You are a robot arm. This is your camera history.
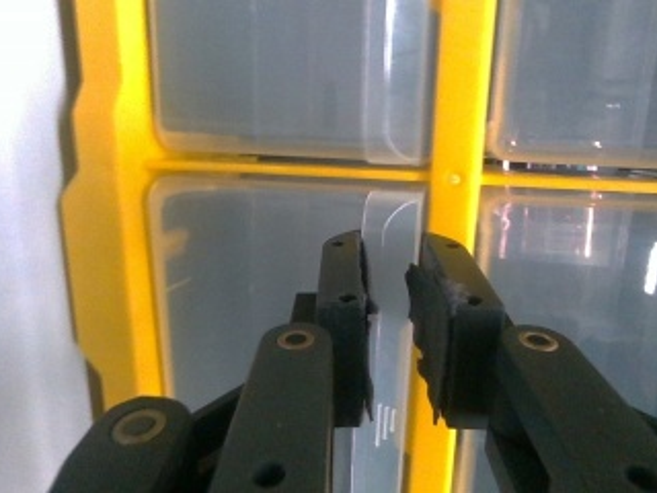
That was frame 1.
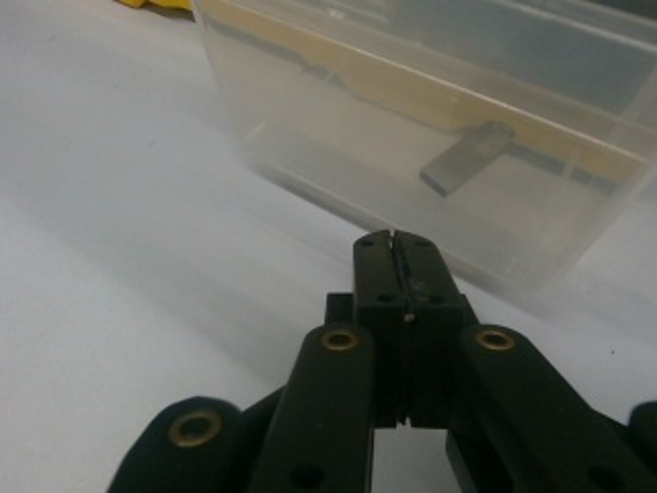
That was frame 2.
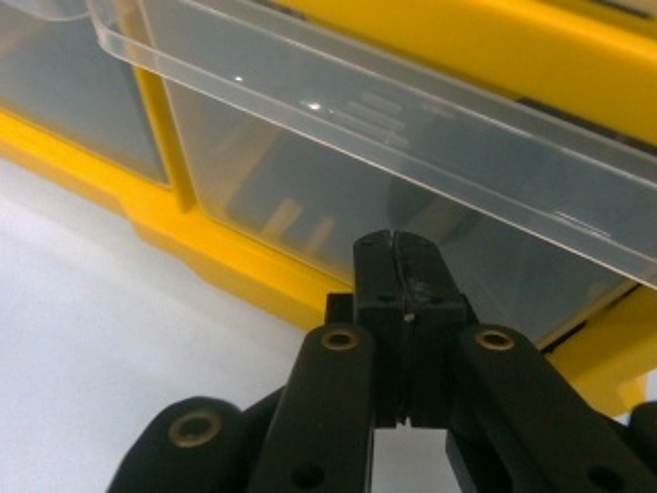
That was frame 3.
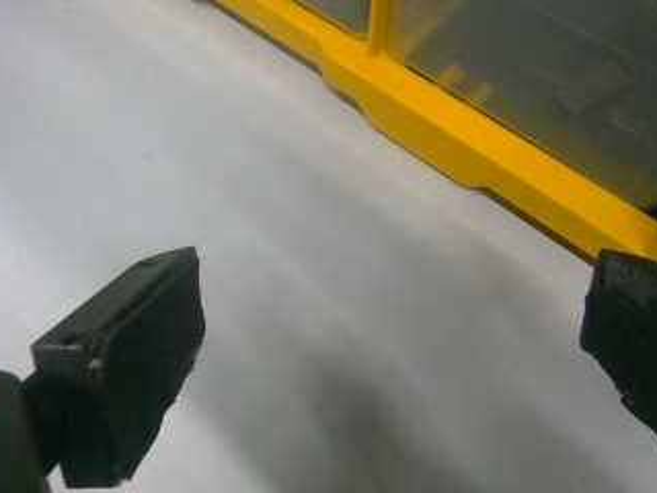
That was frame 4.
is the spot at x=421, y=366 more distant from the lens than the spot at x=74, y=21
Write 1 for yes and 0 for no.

0

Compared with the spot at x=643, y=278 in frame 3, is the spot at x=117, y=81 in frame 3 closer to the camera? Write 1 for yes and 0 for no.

0

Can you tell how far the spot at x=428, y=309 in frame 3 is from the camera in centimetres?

7.6 cm

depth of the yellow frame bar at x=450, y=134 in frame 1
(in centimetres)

10.3 cm

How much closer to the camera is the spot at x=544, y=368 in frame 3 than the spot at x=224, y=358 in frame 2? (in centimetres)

7.7 cm

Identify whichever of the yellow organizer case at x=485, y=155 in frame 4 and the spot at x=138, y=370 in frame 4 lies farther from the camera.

the yellow organizer case at x=485, y=155 in frame 4

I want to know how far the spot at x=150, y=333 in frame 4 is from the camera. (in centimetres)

7.3 cm

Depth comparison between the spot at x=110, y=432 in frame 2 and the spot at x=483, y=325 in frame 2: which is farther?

the spot at x=110, y=432 in frame 2

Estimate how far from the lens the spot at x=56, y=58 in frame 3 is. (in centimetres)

12.1 cm

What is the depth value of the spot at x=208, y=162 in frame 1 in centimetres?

12.8 cm

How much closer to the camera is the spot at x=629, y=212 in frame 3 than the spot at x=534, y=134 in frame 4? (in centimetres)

8.3 cm

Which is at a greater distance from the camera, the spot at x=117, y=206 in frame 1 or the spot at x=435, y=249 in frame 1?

the spot at x=117, y=206 in frame 1

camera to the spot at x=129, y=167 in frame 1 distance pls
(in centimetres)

12.8 cm

